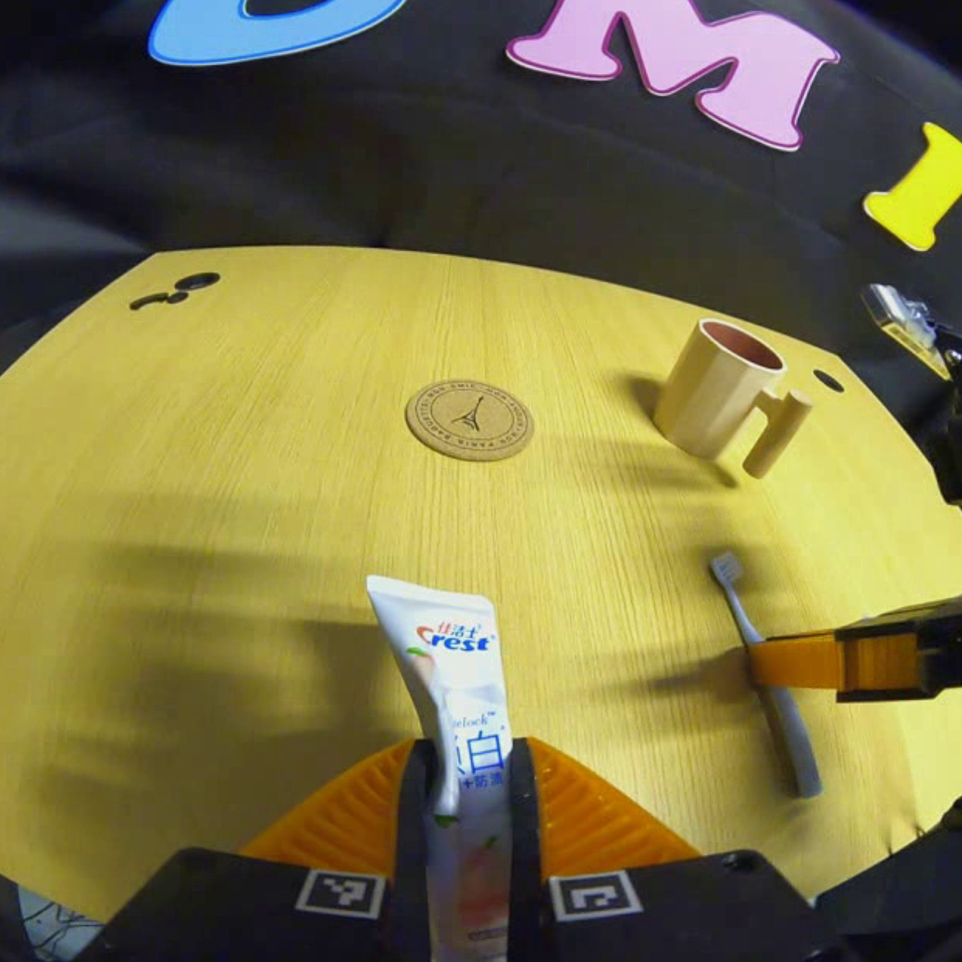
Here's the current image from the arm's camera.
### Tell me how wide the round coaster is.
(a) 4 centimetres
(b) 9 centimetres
(b) 9 centimetres

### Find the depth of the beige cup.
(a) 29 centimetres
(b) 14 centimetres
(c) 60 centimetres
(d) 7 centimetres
(a) 29 centimetres

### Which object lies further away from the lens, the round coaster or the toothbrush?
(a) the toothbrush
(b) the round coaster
(b) the round coaster

